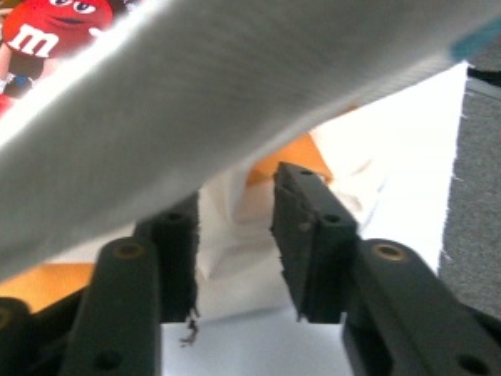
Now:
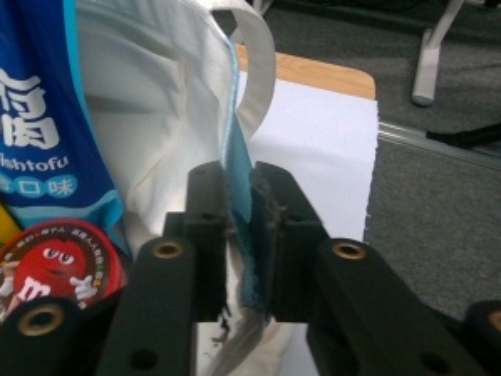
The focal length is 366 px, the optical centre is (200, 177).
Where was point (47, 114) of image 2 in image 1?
out of view
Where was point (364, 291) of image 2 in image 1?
on the gripper
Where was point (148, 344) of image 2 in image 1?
on the gripper
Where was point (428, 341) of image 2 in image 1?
on the gripper
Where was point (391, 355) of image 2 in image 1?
on the gripper
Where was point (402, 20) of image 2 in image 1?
out of view
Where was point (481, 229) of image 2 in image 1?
out of view
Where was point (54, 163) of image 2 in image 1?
out of view
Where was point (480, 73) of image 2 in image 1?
out of view
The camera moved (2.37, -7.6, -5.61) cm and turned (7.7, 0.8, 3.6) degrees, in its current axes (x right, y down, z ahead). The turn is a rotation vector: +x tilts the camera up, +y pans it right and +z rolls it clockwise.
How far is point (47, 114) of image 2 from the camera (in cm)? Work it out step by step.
Match in image 1: out of view, so can't triangulate
Depth by eye ≈ 15.1 cm
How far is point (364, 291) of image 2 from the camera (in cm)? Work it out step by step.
Match in image 1: it moves with the camera, so can't triangulate
Depth by eye ≈ 6.0 cm
